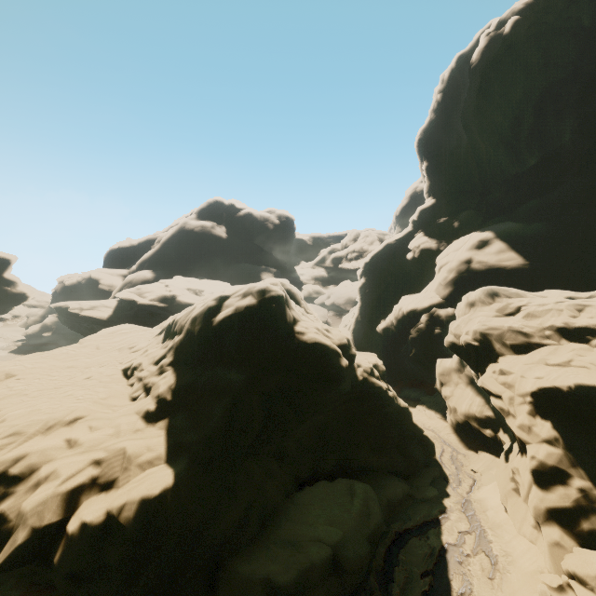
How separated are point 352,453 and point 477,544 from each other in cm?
616

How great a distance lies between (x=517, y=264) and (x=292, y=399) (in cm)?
2475

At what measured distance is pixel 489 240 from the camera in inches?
1175

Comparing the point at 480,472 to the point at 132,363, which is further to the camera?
the point at 480,472

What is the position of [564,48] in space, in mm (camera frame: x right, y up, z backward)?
(26300, 24556, -29375)

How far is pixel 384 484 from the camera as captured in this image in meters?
15.5

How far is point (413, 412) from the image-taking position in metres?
29.4

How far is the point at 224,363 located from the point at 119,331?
1540 centimetres

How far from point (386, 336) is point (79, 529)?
3385 cm

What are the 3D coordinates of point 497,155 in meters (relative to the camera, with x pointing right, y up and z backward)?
(24.68, 17.66, -36.81)

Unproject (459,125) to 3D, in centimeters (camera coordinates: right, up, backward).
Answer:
(2089, 2234, -3853)

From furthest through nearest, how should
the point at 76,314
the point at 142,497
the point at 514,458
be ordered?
1. the point at 76,314
2. the point at 514,458
3. the point at 142,497

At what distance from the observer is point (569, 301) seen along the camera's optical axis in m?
17.0

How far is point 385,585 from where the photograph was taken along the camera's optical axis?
1091 cm

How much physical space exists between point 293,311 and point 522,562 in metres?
12.7

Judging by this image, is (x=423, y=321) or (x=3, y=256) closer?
(x=423, y=321)

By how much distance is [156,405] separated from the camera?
36.4ft

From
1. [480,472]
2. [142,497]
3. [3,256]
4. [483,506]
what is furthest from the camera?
[3,256]

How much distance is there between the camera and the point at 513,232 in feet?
95.7

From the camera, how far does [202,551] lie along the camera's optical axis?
9109 mm

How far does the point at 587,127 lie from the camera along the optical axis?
30.2 meters

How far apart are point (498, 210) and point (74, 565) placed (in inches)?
1738

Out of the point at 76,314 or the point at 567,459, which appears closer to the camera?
the point at 567,459
